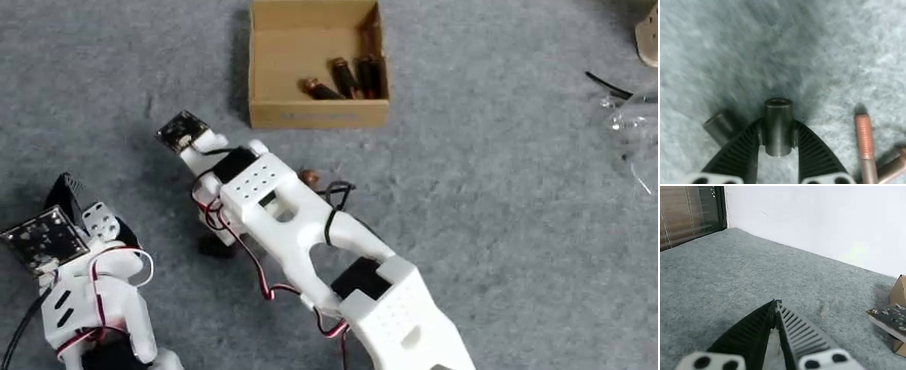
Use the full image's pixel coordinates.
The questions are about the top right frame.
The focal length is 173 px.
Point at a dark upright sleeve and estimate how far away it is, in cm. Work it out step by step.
Location: (778, 114)
Edge pixels: (775, 156), (780, 97)
Span in the image = sqrt((780 - 775)^2 + (156 - 97)^2) = 59 px
Actual span ≈ 3.6 cm
Distance from the camera = focal length * actual span / span in the image = 173 * 3.6 / 59 = 10.6 cm
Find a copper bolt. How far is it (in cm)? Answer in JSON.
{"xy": [863, 137], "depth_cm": 11.1}
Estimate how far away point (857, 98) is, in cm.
11.2
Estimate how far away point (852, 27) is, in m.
0.100
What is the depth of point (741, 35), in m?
0.102
